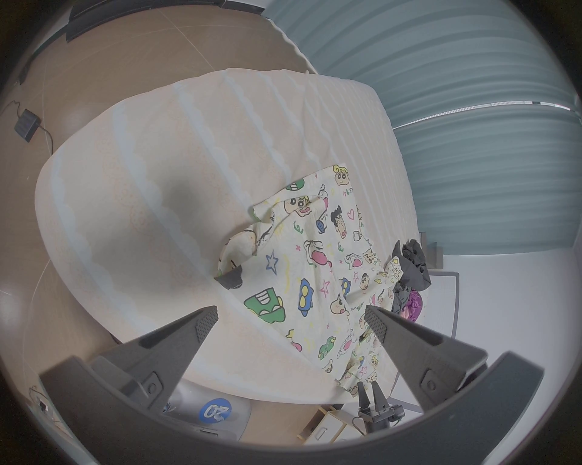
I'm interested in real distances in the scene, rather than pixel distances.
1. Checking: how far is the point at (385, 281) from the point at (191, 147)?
Approximately 55 cm.
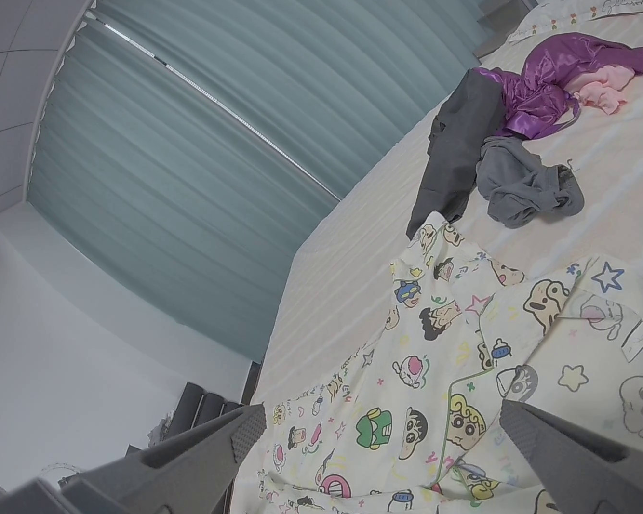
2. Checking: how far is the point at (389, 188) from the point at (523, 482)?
Approximately 78 cm.
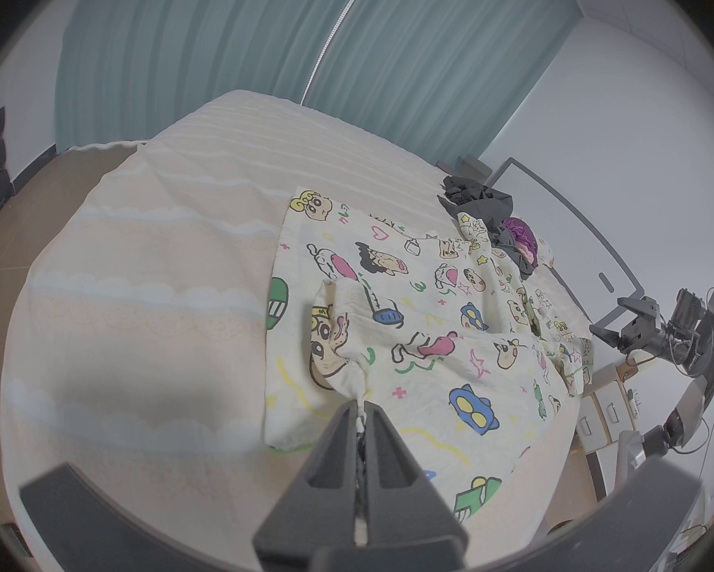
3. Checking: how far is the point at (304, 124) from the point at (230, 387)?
Approximately 70 cm.
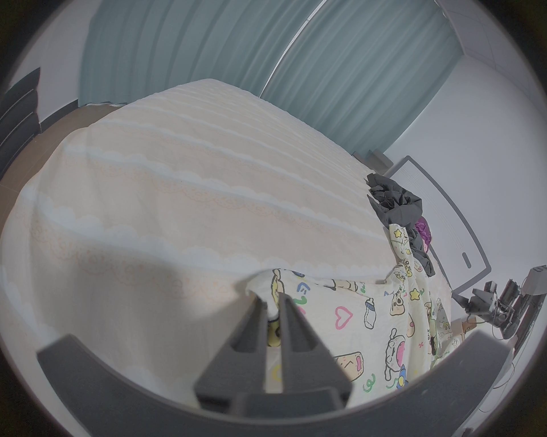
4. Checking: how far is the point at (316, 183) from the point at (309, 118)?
Approximately 120 cm.
